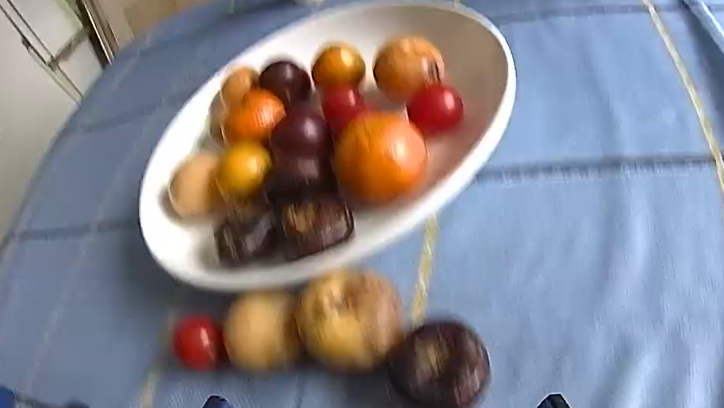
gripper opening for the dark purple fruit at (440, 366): 3.8 centimetres
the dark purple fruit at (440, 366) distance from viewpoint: 18.9 centimetres
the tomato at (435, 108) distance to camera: 25.5 centimetres
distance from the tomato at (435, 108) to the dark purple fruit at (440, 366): 14.3 centimetres
